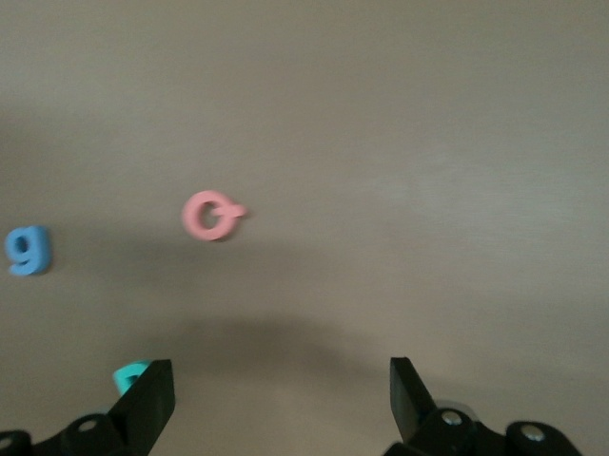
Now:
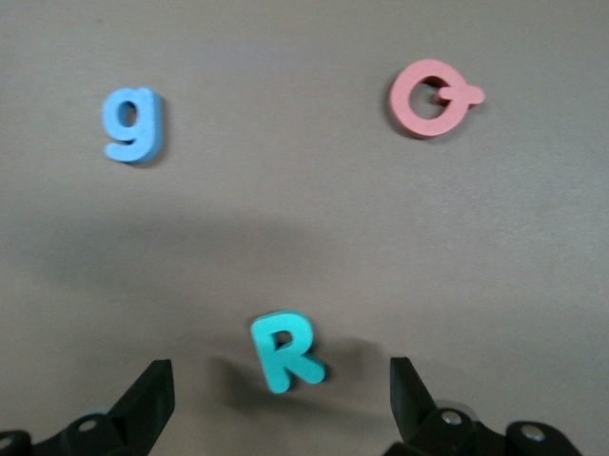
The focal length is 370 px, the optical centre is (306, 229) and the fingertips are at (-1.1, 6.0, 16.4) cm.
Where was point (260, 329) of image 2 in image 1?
[120, 374]
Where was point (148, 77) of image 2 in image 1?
[31, 220]
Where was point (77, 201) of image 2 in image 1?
out of view
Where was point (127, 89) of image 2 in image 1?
[19, 229]
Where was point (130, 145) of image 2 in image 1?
[26, 264]
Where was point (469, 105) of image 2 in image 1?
[236, 217]
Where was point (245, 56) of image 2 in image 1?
[92, 198]
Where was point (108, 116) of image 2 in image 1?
[9, 248]
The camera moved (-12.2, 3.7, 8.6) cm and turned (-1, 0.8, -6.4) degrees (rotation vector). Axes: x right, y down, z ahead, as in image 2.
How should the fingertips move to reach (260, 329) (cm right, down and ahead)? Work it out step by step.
Same point in image 1: (120, 374)
Lens distortion: small
With the camera's turn undone = (120, 374) rotated by (1, -0.8, 6.4) degrees = (100, 346)
Shift in x = 100 − 260 = -160 px
Pixels from centre = 100 − 306 = -206 px
Depth = (focal length × move right − pixels from centre × move ahead) ÷ shift = (370 × (-12.2) − (-206) × 8.6) ÷ (-160) = (-4514 − (-1771.6)) ÷ (-160) = -2742.4 ÷ (-160) = 17.1 cm
Right of the camera = (x − centre x) × depth ÷ focal length = (260 − 306) × 17.1 ÷ 370 = -2.1 cm
Down from the camera = (y − centre y) × depth ÷ focal length = (329 − 229) × 17.1 ÷ 370 = 4.6 cm
From the fingertips = (right, down, depth) − fingertips = (-2.1, 4.6, 17.1) − (-1.1, 6.0, 16.4) = (-1.0, -1.4, 0.7) cm
Between the fingers? maybe
